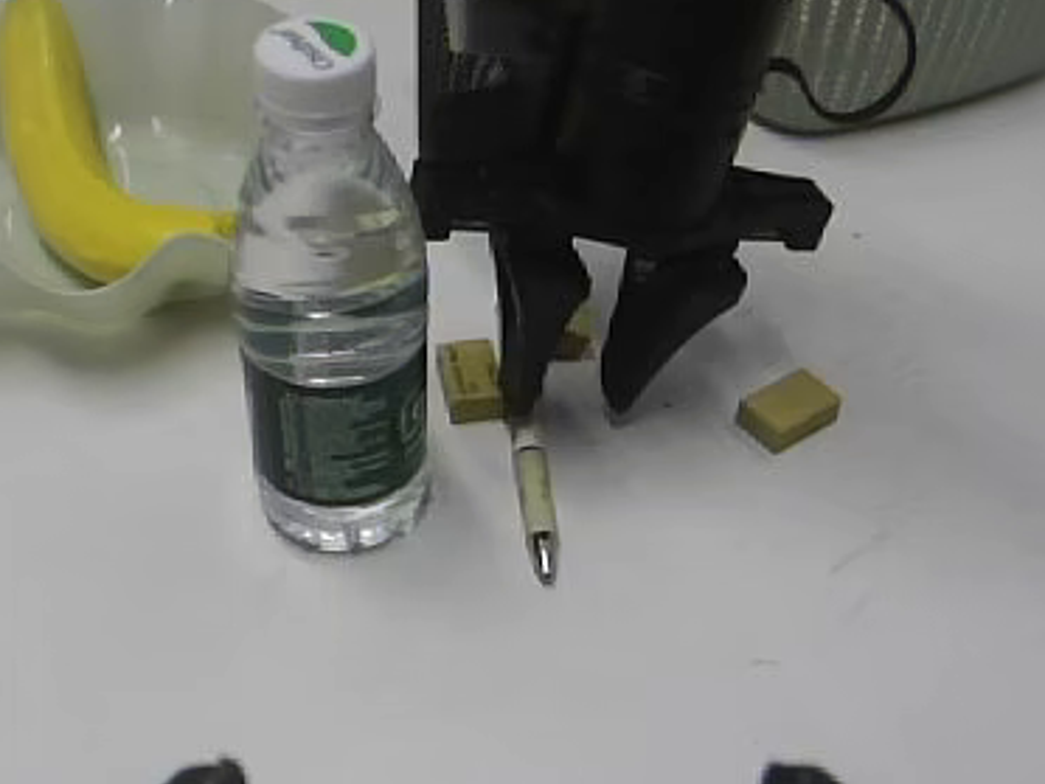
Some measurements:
Q: How wide is the bottle where the fingers would close on it in centimetres? Leave out the unit.
A: 5.5
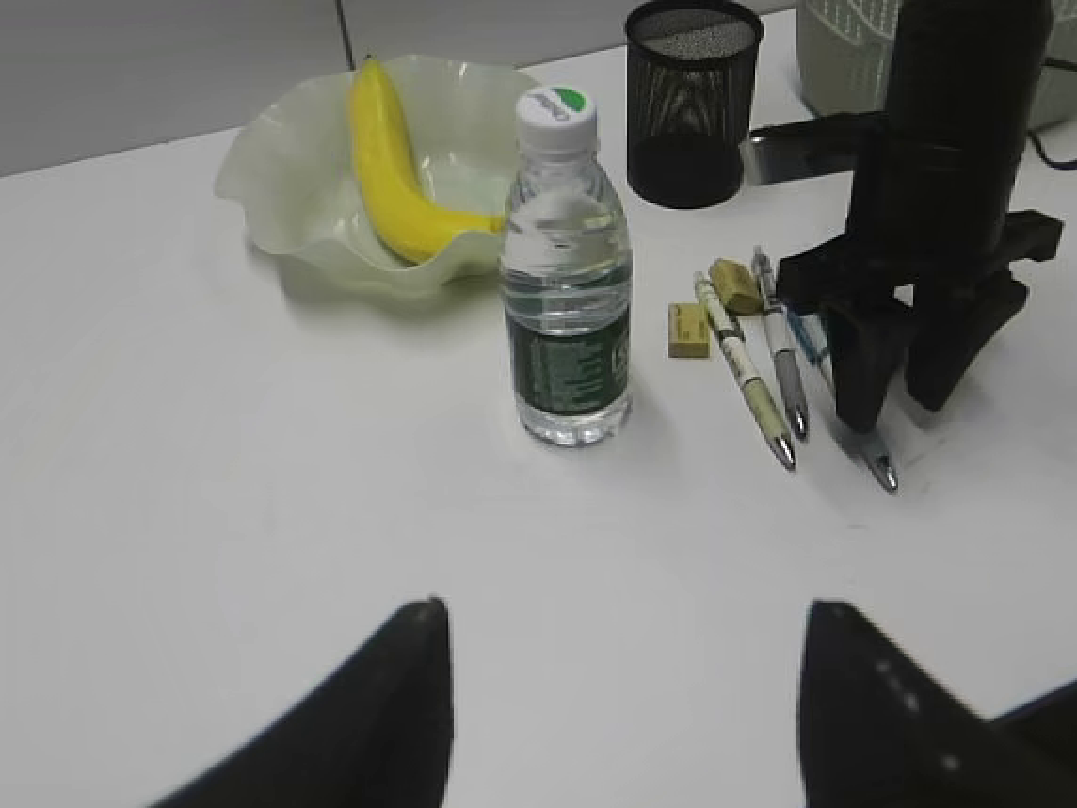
Q: How wide is the white cap where the fingers would close on it in centimetres? Leave out the unit.
A: 2.9
